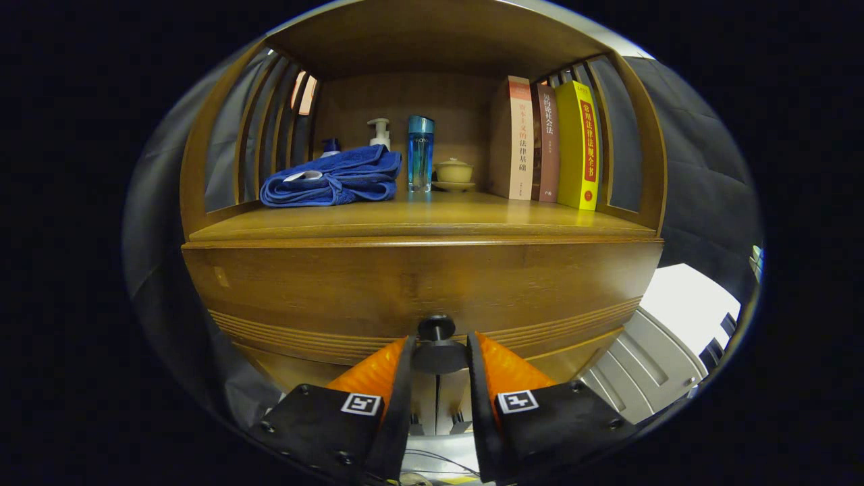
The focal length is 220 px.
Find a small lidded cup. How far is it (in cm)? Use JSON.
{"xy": [453, 170], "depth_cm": 40.8}
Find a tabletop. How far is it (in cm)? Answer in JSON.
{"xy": [432, 219], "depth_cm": 16.9}
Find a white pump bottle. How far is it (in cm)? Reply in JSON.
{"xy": [380, 133], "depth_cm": 40.4}
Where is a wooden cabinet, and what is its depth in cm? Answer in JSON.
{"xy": [418, 284], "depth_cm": 15.4}
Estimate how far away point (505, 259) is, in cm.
15.6
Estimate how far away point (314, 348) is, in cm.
16.5
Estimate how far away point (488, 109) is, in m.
0.426
